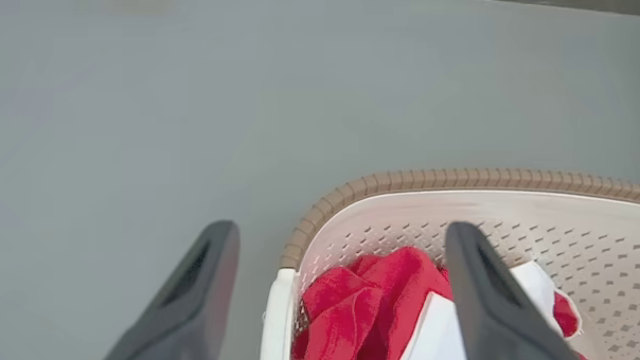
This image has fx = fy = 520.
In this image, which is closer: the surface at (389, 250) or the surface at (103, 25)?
the surface at (389, 250)
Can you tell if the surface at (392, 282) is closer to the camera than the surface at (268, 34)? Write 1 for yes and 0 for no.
1
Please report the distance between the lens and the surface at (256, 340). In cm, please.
36.2 cm
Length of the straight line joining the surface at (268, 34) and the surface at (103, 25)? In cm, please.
14.8 cm
